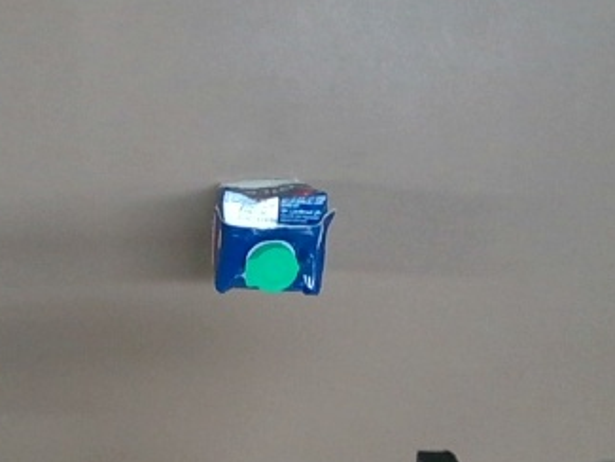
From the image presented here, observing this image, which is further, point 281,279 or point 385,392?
point 385,392

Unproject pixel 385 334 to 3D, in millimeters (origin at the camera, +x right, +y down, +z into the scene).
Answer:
(70, 95, 690)

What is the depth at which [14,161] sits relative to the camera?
2.091 feet

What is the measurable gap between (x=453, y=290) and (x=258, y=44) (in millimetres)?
285

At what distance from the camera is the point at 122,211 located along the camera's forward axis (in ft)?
2.140

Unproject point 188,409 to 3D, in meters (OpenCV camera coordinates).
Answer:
(-0.113, 0.168, 0.689)

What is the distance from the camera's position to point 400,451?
27.98 inches

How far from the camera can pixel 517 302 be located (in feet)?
2.275

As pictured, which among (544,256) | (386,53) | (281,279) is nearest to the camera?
(281,279)

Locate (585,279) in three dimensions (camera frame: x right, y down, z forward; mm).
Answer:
(254, 44, 694)

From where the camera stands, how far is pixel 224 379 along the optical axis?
0.686 meters

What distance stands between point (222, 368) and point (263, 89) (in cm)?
25.9

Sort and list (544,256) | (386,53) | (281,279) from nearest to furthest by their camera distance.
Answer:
1. (281,279)
2. (386,53)
3. (544,256)

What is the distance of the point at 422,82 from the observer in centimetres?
65.2

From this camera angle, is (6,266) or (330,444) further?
(330,444)

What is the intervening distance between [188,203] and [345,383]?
0.223 meters

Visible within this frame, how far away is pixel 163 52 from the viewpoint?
0.631 m

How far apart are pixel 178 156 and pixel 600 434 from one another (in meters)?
0.475

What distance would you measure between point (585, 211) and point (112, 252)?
431mm

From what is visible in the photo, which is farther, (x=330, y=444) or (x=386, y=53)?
(x=330, y=444)

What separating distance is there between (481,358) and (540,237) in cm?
12.4

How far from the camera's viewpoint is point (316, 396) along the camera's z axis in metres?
0.696

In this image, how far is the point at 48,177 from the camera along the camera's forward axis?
2.106ft
